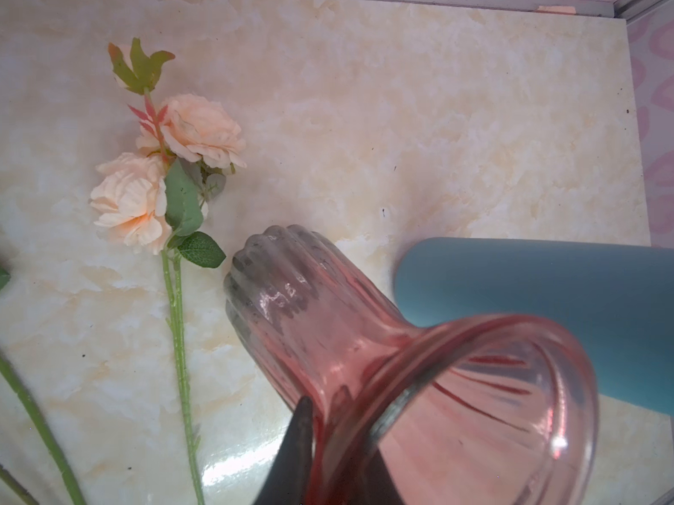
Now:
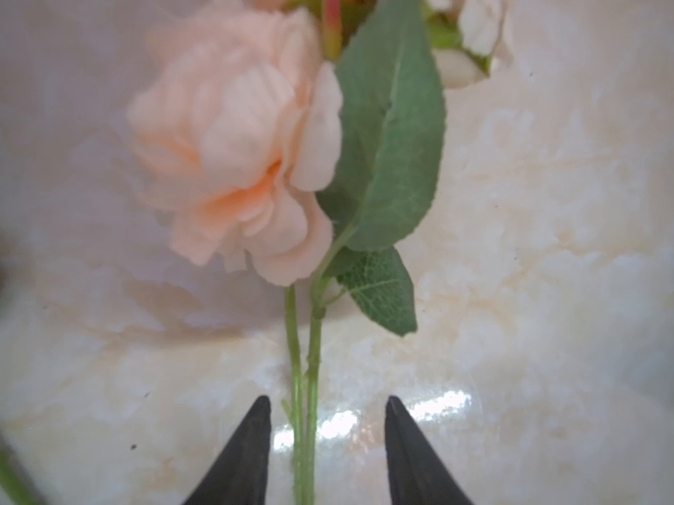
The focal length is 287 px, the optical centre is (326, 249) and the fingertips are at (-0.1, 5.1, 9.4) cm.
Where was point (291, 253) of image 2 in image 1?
[158, 240]
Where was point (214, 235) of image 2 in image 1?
[126, 235]
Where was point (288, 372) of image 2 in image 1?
[170, 308]
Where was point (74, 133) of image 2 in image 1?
[54, 198]
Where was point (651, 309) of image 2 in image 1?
[359, 264]
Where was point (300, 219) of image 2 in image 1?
[159, 226]
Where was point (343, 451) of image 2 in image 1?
[203, 348]
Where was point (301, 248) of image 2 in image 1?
[161, 238]
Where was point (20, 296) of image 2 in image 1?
[20, 278]
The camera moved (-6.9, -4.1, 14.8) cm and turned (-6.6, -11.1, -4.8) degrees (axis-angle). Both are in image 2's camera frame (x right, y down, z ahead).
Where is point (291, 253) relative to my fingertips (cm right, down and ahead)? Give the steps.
In image 1: (158, 240)
Lens distortion: small
With the camera's turn undone = (158, 240) rotated by (6.6, 11.1, 4.8) degrees = (227, 198)
Disparity in x = 227 - 291 = -64 px
Pixels from centre = 227 - 326 = -99 px
Depth = (focal length * move right - pixels from centre * move ahead) / disparity = (287 * (-6.9) - (-99) * 14.8) / (-64) = (-1980.3 - (-1465.2)) / (-64) = -515.1 / (-64) = 8.0 cm
Right of the camera = (x - centre x) * depth / focal length = (291 - 326) * 8.0 / 287 = -1.0 cm
Down from the camera = (y - centre y) * depth / focal length = (253 - 249) * 8.0 / 287 = 0.1 cm
From the fingertips = (right, down, depth) - fingertips = (-1.0, 0.1, 8.0) - (-0.1, 5.1, 9.4) = (-0.9, -5.0, -1.4) cm
Would closing now pinch that exact spot? no
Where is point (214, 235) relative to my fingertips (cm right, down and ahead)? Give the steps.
In image 1: (126, 235)
Lens distortion: small
With the camera's turn undone = (126, 235) rotated by (6.6, 11.1, 4.8) degrees = (200, 192)
Disparity in y = 192 - 235 = -43 px
Pixels from centre = 192 - 249 = -57 px
Depth = (focal length * move down - pixels from centre * move ahead) / disparity = (287 * (-4.1) - (-57) * 14.8) / (-43) = (-1176.7 - (-843.6)) / (-43) = -333.1 / (-43) = 7.7 cm
Right of the camera = (x - centre x) * depth / focal length = (214 - 326) * 7.7 / 287 = -3.0 cm
Down from the camera = (y - centre y) * depth / focal length = (235 - 249) * 7.7 / 287 = -0.4 cm
From the fingertips = (right, down, depth) - fingertips = (-3.0, -0.4, 7.7) - (-0.1, 5.1, 9.4) = (-2.9, -5.5, -1.7) cm
Would closing now pinch that exact spot? no
